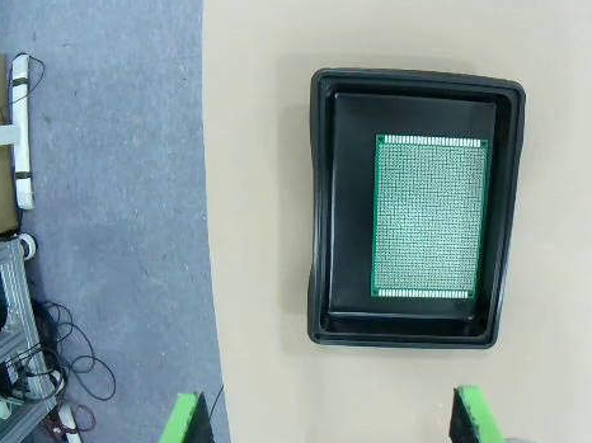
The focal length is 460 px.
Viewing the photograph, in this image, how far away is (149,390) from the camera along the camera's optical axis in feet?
4.689

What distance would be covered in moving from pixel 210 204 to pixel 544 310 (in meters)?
0.272

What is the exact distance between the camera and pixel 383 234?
1.046 ft

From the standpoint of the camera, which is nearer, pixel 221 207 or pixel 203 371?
pixel 221 207

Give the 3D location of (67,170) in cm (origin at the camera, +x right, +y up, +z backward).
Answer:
(-69.2, 16.4, -128.3)

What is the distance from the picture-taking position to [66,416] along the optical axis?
1486 millimetres

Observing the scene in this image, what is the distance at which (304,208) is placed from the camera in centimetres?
31.9

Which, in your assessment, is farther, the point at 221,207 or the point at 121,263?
the point at 121,263

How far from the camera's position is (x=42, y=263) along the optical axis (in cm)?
135.5

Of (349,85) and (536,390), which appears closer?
(349,85)

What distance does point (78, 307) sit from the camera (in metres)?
1.380

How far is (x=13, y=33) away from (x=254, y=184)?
1.371 meters

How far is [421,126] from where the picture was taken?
0.985 ft

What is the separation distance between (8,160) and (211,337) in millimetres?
871

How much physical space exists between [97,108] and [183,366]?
839 millimetres

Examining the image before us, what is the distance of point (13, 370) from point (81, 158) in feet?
2.346

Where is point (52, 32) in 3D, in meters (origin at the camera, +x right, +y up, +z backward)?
(-0.741, 0.587, -1.194)

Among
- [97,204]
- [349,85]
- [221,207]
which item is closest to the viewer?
[349,85]

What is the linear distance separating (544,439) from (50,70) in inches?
57.84

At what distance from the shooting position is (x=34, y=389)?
1.295 m

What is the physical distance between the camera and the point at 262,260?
32.8 centimetres

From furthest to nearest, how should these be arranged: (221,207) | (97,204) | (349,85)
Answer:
(97,204)
(221,207)
(349,85)

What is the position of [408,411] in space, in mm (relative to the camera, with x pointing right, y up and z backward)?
(92, -156, -349)
